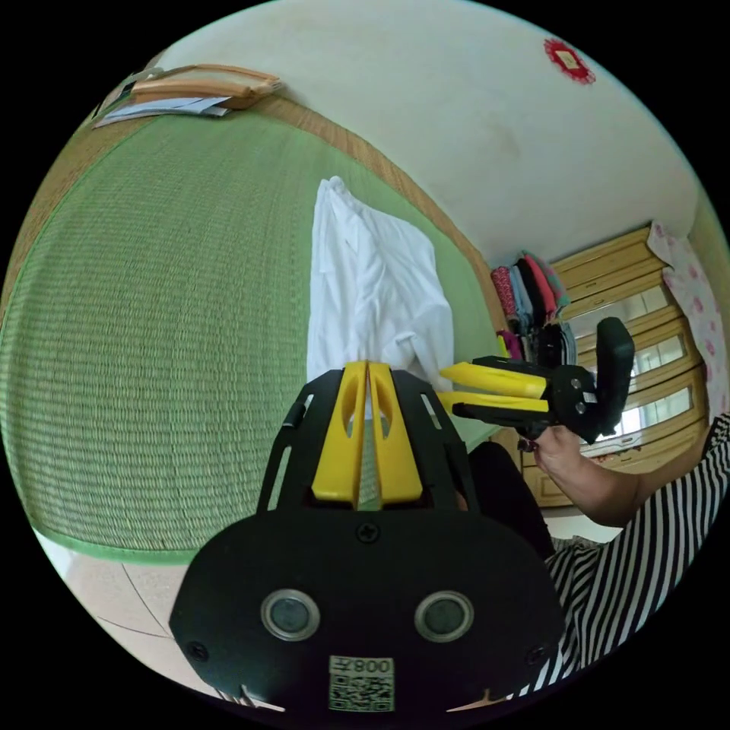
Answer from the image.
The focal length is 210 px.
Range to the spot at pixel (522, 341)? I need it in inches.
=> 43.3 in, roughly.
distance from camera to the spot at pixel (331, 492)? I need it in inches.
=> Looks like 2.4 in.
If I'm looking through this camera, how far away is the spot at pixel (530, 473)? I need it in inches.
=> The camera is 54.2 in from the spot at pixel (530, 473).
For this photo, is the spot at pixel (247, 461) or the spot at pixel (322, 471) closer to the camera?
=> The spot at pixel (322, 471) is the nearer one.
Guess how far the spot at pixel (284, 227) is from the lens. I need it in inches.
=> It's 9.0 in away.
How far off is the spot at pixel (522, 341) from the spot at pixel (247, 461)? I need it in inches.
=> Best guess: 56.4 in.
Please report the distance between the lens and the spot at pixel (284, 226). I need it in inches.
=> The depth is 9.0 in.
